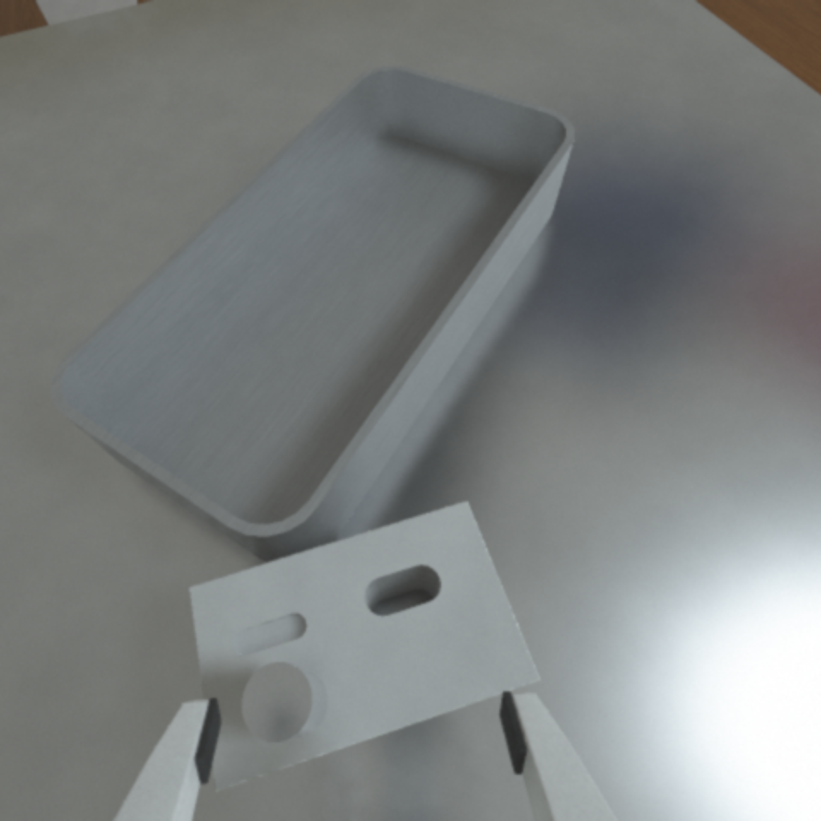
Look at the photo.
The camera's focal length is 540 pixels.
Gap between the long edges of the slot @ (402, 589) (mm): 15
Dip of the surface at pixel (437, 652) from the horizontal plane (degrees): 0
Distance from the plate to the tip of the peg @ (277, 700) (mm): 37
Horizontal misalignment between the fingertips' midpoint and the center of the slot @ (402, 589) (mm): 42
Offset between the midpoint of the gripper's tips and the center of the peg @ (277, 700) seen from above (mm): 28
